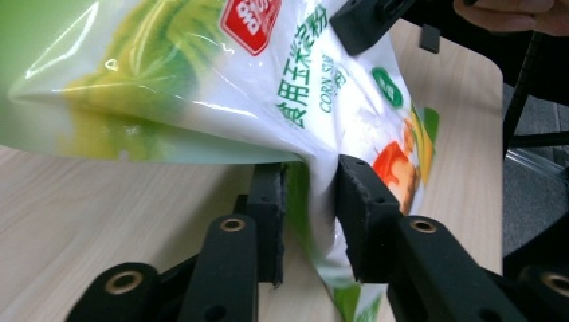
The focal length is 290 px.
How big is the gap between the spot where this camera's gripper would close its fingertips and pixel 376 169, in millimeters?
26

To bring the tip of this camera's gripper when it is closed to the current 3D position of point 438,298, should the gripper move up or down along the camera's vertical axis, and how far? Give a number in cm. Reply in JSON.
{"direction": "down", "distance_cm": 1.7}

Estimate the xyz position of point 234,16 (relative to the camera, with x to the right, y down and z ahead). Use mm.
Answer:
(-14, -41, 83)

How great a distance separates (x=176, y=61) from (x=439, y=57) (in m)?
0.30

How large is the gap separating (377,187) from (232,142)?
43 millimetres

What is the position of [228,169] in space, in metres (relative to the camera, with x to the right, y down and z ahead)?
(-0.034, 0.006, 0.183)

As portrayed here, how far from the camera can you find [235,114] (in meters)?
0.08

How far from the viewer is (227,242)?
0.208 ft

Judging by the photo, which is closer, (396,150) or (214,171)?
(396,150)

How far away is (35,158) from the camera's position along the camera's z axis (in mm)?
163

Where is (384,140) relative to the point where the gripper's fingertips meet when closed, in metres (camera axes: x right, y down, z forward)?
(0.032, -0.015, 0.009)

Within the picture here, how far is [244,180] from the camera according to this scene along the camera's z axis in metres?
0.18

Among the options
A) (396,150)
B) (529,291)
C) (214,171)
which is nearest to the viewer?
(529,291)

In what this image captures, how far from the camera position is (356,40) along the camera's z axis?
11.8cm

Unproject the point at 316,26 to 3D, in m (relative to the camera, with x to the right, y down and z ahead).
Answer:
(0.012, -0.050, 0.108)

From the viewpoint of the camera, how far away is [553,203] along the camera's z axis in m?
1.09

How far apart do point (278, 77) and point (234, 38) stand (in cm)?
1.8

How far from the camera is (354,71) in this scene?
12.3cm

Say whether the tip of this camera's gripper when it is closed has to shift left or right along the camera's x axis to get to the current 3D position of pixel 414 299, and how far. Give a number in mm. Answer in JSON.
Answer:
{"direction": "right", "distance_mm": 18}

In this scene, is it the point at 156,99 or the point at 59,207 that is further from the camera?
the point at 59,207

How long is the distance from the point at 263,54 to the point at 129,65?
0.126 ft

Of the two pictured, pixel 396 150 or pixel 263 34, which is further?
pixel 396 150

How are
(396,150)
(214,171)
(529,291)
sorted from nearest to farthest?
1. (529,291)
2. (396,150)
3. (214,171)

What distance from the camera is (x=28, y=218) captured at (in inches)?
5.79

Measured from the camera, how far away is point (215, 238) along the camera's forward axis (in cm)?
6.5

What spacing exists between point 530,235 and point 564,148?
0.51 m

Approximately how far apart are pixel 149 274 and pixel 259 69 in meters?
0.06
